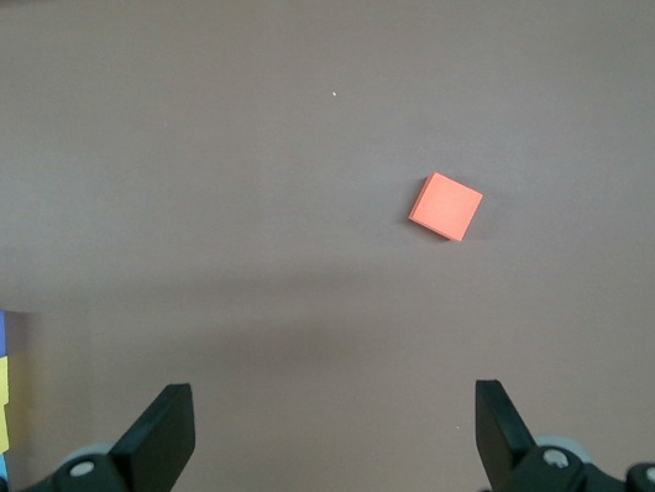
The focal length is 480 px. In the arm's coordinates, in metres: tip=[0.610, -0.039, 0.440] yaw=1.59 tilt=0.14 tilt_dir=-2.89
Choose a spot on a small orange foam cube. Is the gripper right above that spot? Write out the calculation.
Small orange foam cube: pixel (446, 204)
Going straight down, the gripper lands at: (366, 271)
Error right in the image ≈ 0.095 m
Error up in the image ≈ 0.081 m
Image right, in the arm's axes = (cos(yaw), sin(yaw)) = (cos(1.59), sin(1.59)) = (-0.019, 1.000)
Image up, in the arm's axes = (-sin(yaw), cos(yaw)) = (-1.000, -0.019)
Move = error right × image right + error up × image up = 0.095 × (-0.019, 1.000) + 0.081 × (-1.000, -0.019) = (-0.083, 0.093) m
Goal = tip + move = (0.610, -0.039) + (-0.083, 0.093) = (0.527, 0.054) m
Distance to move = √((-0.083)² + 0.093²) = 0.125 m
Lined up (within 0.02 m)? 0.125 ≥ 0.02, so no
